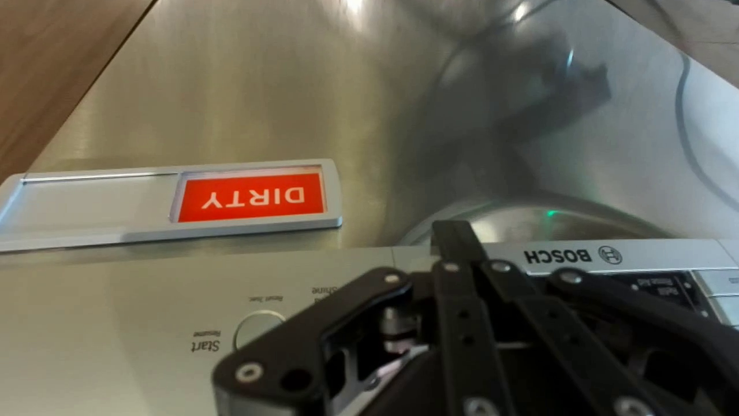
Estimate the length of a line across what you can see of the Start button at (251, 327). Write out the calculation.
Physical size: about 2.0 cm
Edge pixels: (233, 338), (276, 312)
Apparent size = sqrt((276 - 233)^2 + (338 - 312)^2) = 50 px
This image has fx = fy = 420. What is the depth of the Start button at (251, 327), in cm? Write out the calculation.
Distance from the camera = focal length * physical size / apparent size = 420 * 2.0 / 50 = 16.8 cm
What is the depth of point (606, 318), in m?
0.108
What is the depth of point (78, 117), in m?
0.288
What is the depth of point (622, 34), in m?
0.505
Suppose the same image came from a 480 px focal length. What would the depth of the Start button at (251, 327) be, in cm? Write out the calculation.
Distance from the camera = focal length * physical size / apparent size = 480 * 2.0 / 50 = 19.2 cm
